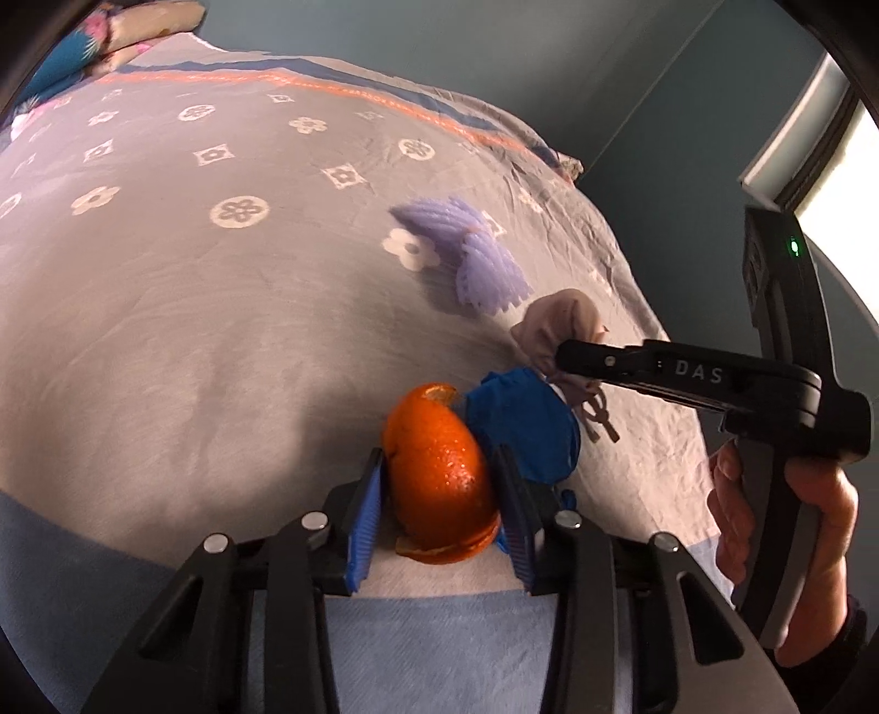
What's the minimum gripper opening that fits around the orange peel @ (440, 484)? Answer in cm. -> 3.3 cm
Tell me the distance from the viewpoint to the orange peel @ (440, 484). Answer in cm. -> 10.1 cm
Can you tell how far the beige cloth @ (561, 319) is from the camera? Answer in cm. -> 18.2 cm
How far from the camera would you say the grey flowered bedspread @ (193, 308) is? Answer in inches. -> 5.4 in
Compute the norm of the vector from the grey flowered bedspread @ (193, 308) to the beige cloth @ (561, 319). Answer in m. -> 0.201 m
